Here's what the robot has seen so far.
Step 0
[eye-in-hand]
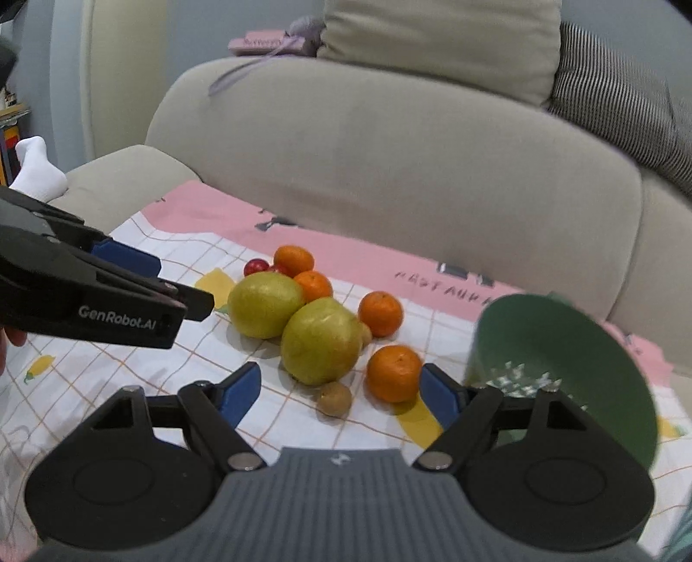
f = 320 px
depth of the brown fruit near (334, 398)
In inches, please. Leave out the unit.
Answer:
9.1
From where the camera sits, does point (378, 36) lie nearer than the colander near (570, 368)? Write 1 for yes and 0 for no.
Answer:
0
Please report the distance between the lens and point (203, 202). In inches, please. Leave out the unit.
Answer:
19.7
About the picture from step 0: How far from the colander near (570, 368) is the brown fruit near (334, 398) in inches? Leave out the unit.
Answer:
9.2
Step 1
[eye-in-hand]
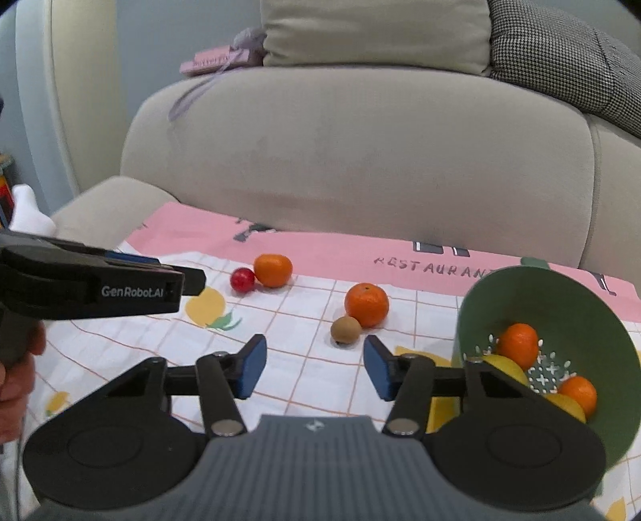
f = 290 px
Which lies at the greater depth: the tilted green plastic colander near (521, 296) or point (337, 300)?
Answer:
point (337, 300)
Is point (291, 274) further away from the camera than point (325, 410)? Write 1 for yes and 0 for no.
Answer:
1
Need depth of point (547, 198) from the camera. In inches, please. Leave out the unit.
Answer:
13.7
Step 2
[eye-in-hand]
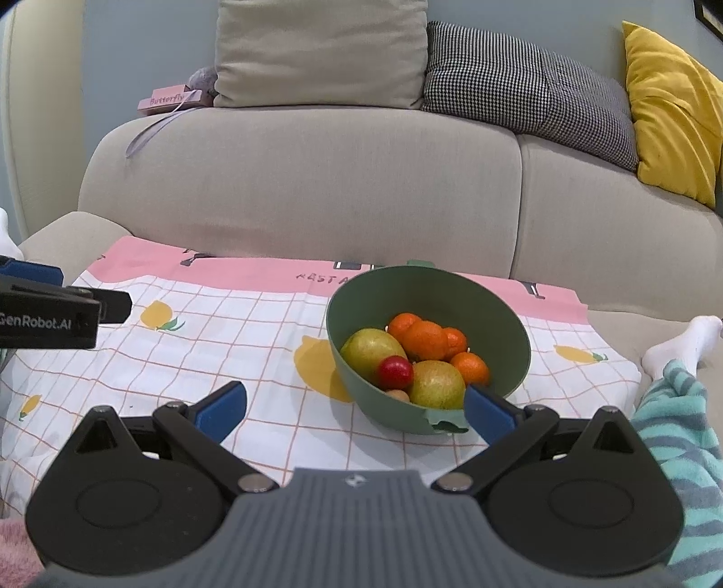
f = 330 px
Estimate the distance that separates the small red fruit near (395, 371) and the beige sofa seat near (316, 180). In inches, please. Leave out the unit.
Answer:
15.3
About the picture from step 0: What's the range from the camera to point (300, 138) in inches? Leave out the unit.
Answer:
18.6
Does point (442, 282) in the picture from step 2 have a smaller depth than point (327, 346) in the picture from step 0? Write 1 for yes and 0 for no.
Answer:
0
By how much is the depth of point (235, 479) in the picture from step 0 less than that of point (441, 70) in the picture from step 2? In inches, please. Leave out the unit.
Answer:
18.3
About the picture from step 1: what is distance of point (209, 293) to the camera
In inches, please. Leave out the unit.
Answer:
13.5
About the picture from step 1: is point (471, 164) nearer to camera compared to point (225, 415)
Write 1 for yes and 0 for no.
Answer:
0
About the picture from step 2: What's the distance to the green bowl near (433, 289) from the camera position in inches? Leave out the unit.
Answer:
15.2
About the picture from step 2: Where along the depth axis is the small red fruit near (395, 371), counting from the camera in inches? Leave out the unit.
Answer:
10.8
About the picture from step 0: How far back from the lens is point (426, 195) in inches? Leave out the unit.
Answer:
17.1
